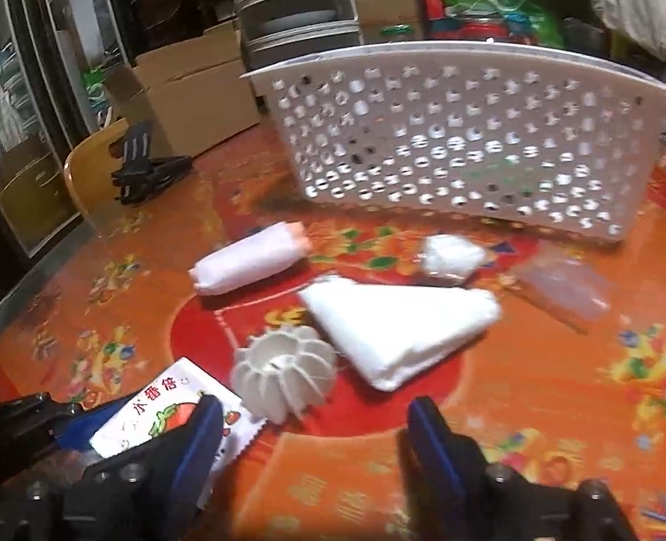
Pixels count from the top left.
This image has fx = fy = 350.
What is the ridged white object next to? It is next to the printed packet with red writing.
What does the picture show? A black gripper reaches over an orange floral table holding a ridged white object, folded and rolled white items, a small packet and a basket full of holes.
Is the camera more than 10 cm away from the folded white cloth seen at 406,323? yes
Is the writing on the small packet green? No, it's red.
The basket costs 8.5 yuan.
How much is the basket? 8.5 yuan
